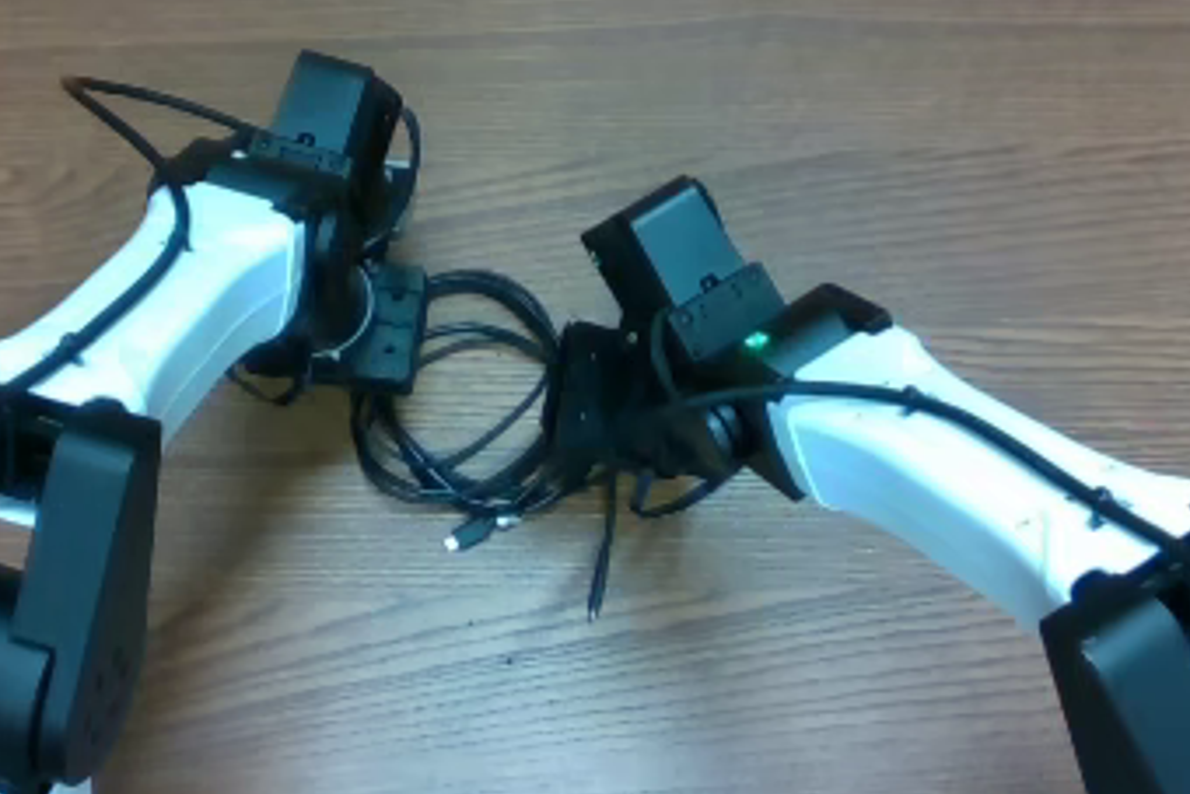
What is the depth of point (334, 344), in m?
0.82
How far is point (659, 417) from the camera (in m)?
0.76
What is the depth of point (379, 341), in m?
0.85
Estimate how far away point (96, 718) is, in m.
0.52
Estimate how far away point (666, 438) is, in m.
0.77
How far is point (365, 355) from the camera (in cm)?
84.8
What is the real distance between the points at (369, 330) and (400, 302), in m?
0.03
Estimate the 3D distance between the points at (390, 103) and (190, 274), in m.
0.22
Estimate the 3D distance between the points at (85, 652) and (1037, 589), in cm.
29.7
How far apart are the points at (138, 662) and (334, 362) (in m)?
0.32
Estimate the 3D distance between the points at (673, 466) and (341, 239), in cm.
22.9
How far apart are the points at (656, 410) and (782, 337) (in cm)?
13.0
